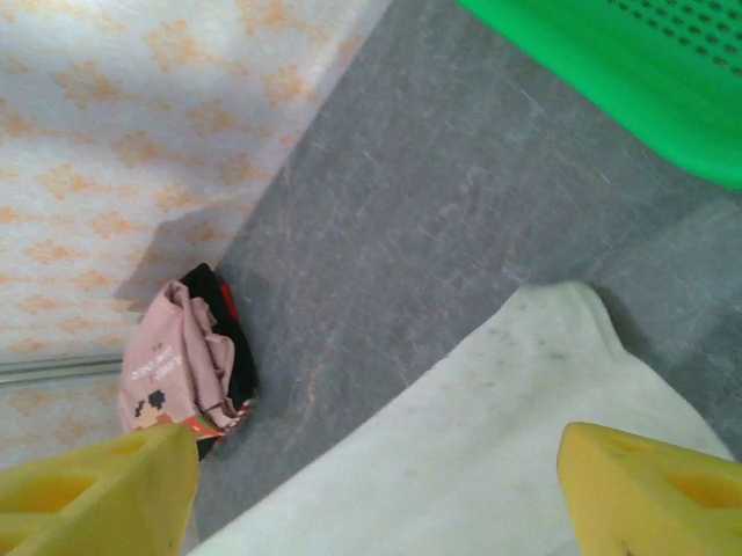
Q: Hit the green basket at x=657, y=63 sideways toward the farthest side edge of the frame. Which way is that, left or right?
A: Left.
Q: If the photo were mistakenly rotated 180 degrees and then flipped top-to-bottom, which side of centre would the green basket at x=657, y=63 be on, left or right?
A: Left.
